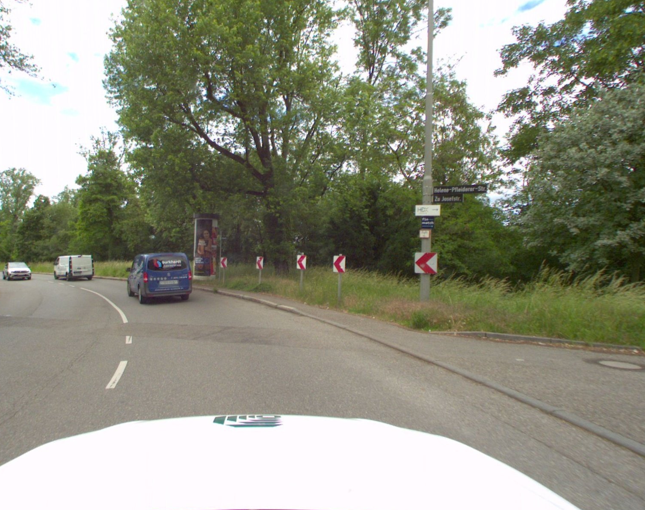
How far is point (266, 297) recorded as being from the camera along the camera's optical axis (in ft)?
47.4

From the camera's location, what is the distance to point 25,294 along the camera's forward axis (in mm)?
19396

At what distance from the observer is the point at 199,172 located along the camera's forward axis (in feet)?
70.9

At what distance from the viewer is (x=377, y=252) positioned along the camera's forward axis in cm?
2115

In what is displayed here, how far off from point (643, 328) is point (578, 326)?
944 mm

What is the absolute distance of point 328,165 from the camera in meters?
17.5

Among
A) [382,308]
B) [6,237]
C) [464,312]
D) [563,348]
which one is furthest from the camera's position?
[6,237]

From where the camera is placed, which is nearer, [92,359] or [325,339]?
[92,359]

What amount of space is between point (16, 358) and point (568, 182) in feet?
45.9

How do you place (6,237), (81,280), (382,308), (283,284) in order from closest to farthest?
(382,308) → (283,284) → (81,280) → (6,237)

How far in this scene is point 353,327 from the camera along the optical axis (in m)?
8.91

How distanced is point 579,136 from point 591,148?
3.50 ft

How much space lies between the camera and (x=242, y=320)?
10.2m

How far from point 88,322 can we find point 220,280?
11.4 metres

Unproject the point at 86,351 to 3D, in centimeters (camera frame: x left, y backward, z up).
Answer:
(427, -678, -173)

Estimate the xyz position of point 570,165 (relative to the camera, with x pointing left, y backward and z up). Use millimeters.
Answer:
(-6657, -13149, 2445)

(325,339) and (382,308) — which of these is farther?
(382,308)

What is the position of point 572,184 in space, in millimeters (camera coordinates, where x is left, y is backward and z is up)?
(-6697, -13177, 1923)

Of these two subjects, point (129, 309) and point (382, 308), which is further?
point (129, 309)

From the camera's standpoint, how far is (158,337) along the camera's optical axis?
8.06m

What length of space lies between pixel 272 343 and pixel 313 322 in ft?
8.19

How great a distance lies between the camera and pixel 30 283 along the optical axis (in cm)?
2701

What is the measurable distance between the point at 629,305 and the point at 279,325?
261 inches
